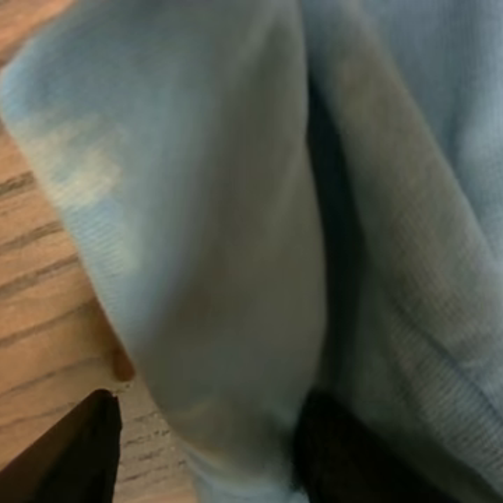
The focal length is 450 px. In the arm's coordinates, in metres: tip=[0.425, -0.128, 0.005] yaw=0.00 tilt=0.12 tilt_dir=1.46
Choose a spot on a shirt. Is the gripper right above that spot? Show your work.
Shirt: at (185, 210)
Going straight down, the gripper lands at: (207, 409)
Error right in the image ≈ -0.005 m
Error up in the image ≈ 0.042 m
Image right, in the arm's axes = (cos(yaw), sin(yaw)) = (cos(0.00), sin(0.00)) = (1.000, 0.000)
Image up, in the arm's axes = (-sin(yaw), cos(yaw)) = (0.000, 1.000)
Move = error right · image right + error up · image up = -0.005 · (1.000, 0.000) + 0.042 · (0.000, 1.000) = (-0.005, 0.042) m
Target = tip + move = (0.425, -0.128) + (-0.005, 0.042) = (0.420, -0.086) m
Length of the move = √((-0.005)² + 0.042²) = 0.042 m
Lined up (within 0.02 m)? 0.042 ≥ 0.02, so no
